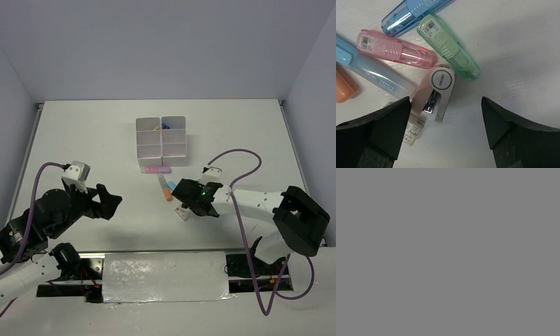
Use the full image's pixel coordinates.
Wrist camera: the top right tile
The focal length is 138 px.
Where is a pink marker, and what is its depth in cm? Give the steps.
Pixel: (393, 49)
Edge pixels: (356, 39), (436, 59)
Size in the image = sqrt((436 - 356)^2 + (59 - 39)^2) = 82 px
Actual size ≈ 8.7 cm
Distance from the camera = focal length * actual size / size in the image = 138 * 8.7 / 82 = 14.6 cm
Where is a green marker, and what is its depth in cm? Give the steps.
Pixel: (448, 47)
Edge pixels: (422, 19), (478, 75)
Size in the image = sqrt((478 - 422)^2 + (75 - 19)^2) = 79 px
Actual size ≈ 8.4 cm
Distance from the camera = focal length * actual size / size in the image = 138 * 8.4 / 79 = 14.7 cm
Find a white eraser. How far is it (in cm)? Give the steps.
Pixel: (413, 129)
Edge pixels: (404, 142), (418, 117)
Size in the image = sqrt((418 - 404)^2 + (142 - 117)^2) = 29 px
Actual size ≈ 3.4 cm
Distance from the camera = focal length * actual size / size in the image = 138 * 3.4 / 29 = 16.2 cm
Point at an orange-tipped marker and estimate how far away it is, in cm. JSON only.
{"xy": [343, 92], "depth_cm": 15.4}
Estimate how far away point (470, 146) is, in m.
0.186
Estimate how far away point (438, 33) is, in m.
0.141
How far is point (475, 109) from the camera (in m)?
0.173
